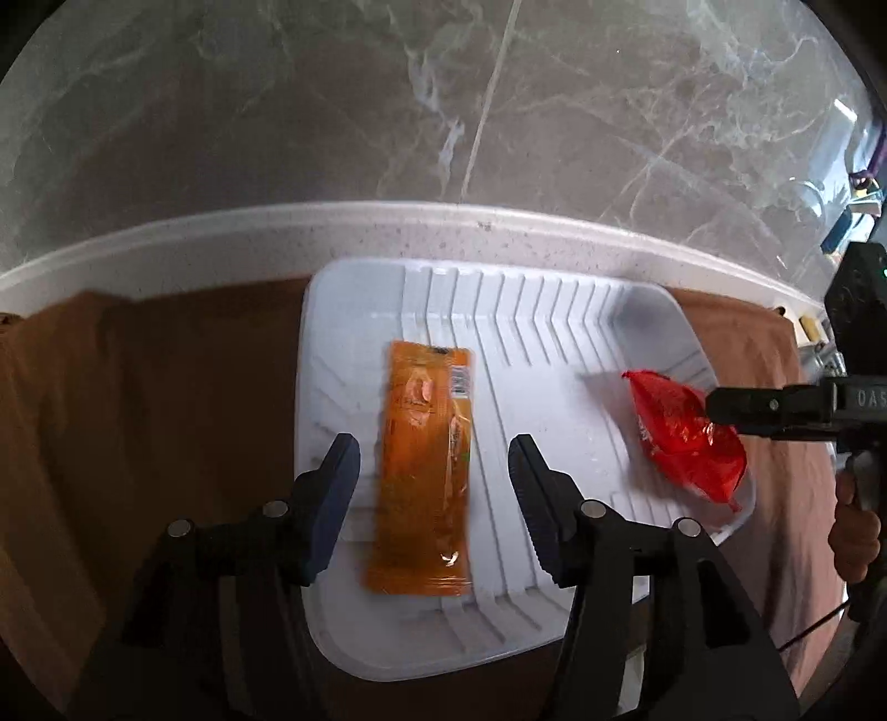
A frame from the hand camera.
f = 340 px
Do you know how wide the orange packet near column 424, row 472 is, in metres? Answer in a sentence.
The span of the orange packet near column 424, row 472 from edge to edge is 0.040 metres.
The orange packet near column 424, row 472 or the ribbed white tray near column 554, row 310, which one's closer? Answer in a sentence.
Comparing how far the ribbed white tray near column 554, row 310 and the orange packet near column 424, row 472 are from the camera, the nearer is the orange packet.
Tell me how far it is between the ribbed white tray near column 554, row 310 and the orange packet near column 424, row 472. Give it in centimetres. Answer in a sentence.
The distance of the ribbed white tray near column 554, row 310 from the orange packet near column 424, row 472 is about 13.9 centimetres.
